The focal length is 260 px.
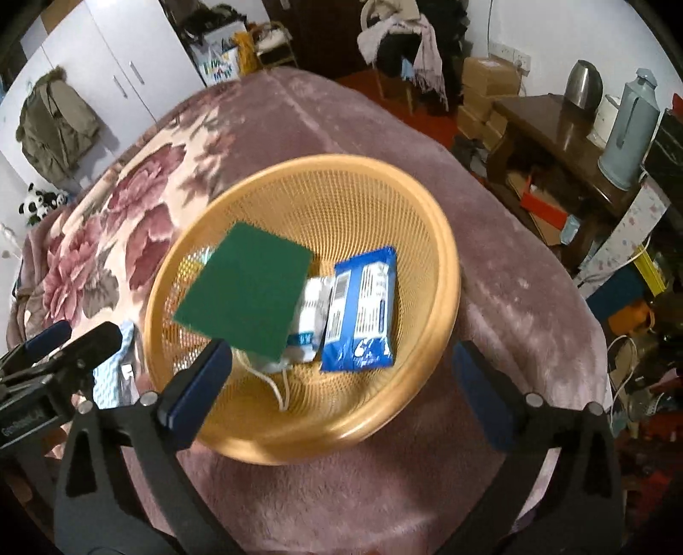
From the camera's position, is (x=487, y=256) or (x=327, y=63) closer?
(x=487, y=256)

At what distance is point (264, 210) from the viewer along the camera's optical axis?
0.293m

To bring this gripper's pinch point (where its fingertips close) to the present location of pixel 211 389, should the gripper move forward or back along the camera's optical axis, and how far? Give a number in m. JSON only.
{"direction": "back", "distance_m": 0.043}

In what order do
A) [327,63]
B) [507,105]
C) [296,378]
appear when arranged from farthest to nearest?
[327,63]
[507,105]
[296,378]

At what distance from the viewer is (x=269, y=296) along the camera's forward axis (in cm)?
24.1

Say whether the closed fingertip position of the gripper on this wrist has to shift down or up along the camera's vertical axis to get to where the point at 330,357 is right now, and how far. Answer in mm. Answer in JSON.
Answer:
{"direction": "down", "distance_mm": 39}

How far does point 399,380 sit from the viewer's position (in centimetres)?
12.2

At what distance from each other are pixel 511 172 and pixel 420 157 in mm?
754

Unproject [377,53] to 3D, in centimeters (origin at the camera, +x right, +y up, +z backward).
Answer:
(21.0, 115.0, -101.7)

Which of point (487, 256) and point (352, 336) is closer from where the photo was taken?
point (352, 336)

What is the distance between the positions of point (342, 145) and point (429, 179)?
15.7cm

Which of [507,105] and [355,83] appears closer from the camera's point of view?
[507,105]

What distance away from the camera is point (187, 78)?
1.097m

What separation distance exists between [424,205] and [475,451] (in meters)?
0.205

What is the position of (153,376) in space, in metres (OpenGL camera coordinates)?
(-0.151, -0.086, -0.164)

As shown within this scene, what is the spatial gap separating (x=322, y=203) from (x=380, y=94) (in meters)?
1.736

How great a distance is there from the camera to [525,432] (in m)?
0.050

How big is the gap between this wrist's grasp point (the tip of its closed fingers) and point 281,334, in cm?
10.4

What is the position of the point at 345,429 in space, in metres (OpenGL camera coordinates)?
(0.004, -0.079, -0.115)

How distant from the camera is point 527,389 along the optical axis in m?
0.174

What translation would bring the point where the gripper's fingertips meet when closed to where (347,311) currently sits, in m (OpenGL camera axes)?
(0.007, 0.001, -0.106)

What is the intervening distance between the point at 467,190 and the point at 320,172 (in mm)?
222

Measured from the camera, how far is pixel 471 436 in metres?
0.167

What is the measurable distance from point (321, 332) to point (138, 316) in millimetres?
330

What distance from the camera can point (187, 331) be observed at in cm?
23.6

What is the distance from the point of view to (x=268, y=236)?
0.289m

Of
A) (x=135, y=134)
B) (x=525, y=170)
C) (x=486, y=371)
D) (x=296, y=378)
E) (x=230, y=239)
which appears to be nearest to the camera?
(x=486, y=371)
